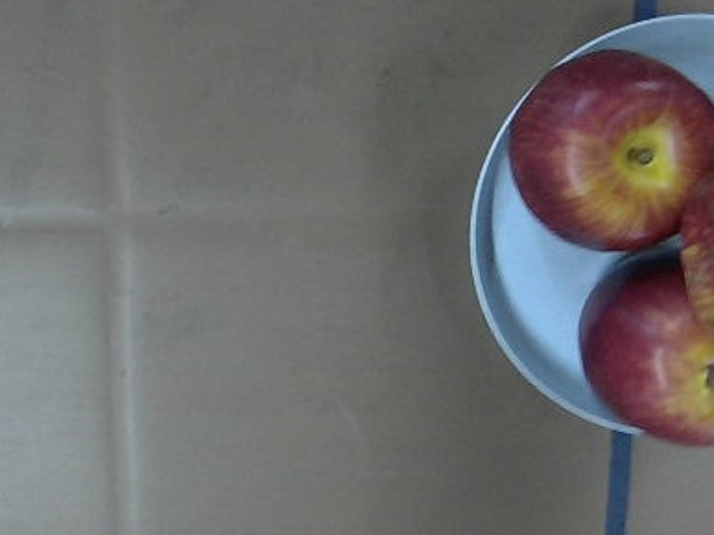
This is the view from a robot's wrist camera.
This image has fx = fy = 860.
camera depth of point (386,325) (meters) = 0.398
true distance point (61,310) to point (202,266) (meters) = 0.069
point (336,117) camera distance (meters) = 0.383
